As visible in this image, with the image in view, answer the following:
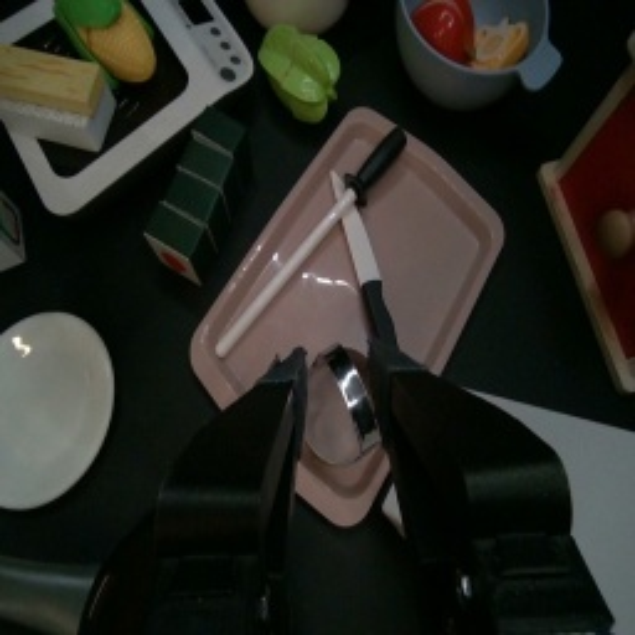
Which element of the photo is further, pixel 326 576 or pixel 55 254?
pixel 55 254

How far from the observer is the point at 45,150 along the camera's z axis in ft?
0.93

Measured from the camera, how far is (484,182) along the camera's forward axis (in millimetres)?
329

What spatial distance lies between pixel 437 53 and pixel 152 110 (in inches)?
8.67

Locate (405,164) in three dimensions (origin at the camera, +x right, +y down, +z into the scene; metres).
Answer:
(0.072, -0.095, 0.327)

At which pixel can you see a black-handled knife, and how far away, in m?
(368, 169), 0.306 m

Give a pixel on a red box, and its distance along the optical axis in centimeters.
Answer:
(599, 189), 28.4 centimeters

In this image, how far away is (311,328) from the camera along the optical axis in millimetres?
289

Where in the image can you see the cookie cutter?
(346, 393)

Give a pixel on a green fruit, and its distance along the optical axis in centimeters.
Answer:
(303, 70), 31.1 centimeters

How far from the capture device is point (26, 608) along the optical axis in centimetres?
20.8

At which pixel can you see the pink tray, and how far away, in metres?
(460, 236), 0.312 metres

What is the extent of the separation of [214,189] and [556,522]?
0.26m

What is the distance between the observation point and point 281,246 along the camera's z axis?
12.09 inches

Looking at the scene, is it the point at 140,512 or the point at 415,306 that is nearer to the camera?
the point at 140,512

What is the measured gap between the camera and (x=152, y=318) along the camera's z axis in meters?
0.29

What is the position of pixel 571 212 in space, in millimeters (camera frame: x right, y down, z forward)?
(203, -63, 310)

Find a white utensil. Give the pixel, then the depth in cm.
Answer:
(293, 269), 29.4 cm

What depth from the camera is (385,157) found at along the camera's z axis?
1.016 ft

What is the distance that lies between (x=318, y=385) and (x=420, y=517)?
0.16m

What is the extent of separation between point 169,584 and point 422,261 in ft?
0.88

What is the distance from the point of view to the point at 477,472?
0.239 feet

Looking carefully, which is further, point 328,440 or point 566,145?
point 566,145
